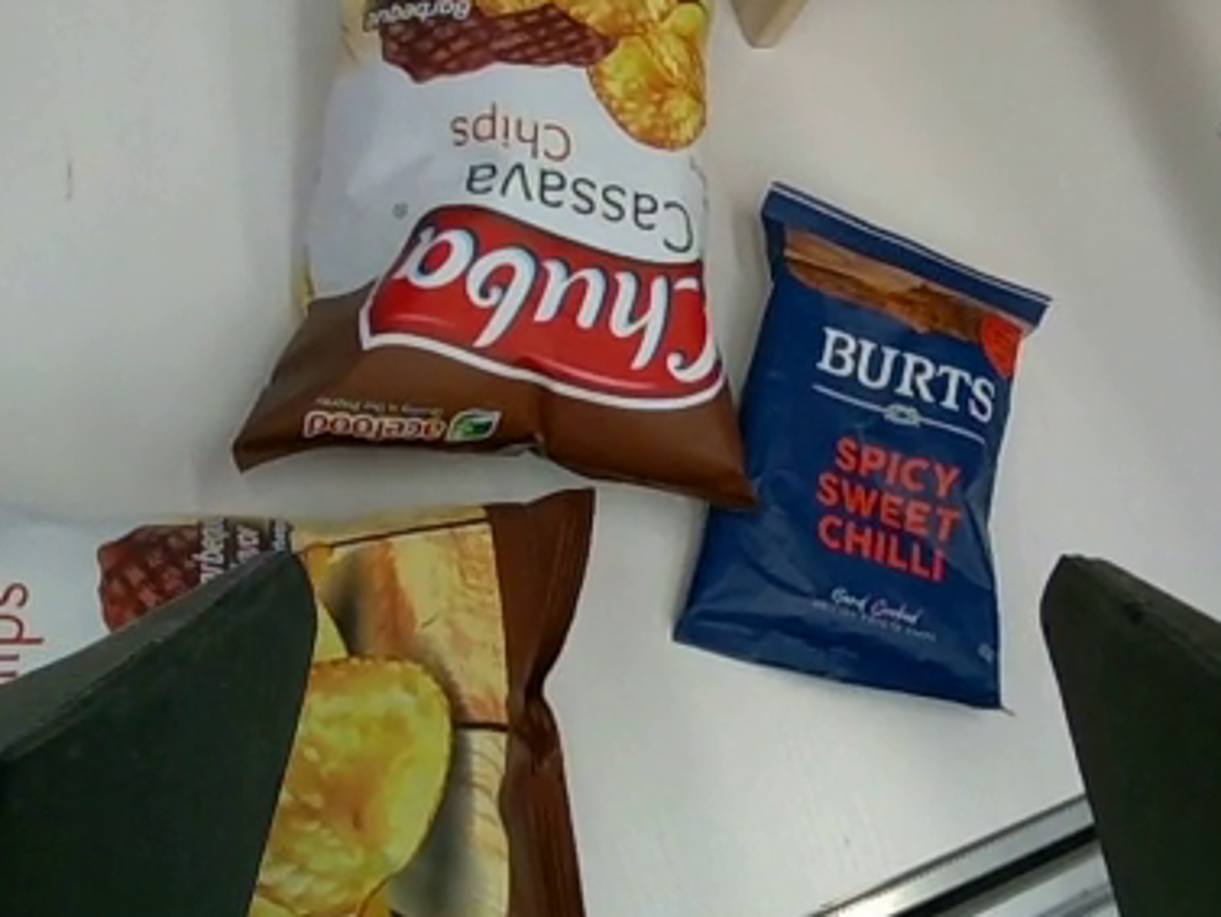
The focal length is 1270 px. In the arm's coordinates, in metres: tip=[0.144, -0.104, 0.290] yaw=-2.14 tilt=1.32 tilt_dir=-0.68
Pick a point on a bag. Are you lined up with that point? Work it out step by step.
Bag: at (876, 396)
Spot straight below the gripper: (377, 802)
Offset right in the picture ~ 0.187 m
Offset up in the picture ~ 0.175 m
Picture right, in the arm's axes = (cos(yaw), sin(yaw)) = (cos(-2.14), sin(-2.14)) = (-0.539, -0.842)
Picture up, in the arm's axes = (-sin(yaw), cos(yaw)) = (0.842, -0.539)
Move = offset right * picture right + offset up * picture up = 0.187 * (-0.539, -0.842) + 0.175 * (0.842, -0.539) = (0.047, -0.252) m
Goal = tip + move = (0.144, -0.104) + (0.047, -0.252) = (0.191, -0.356) m
Length of the move = sqrt(0.047**2 + (-0.252)**2) = 0.256 m
Lined up (within 0.02 m)? 0.256 >= 0.02, so no
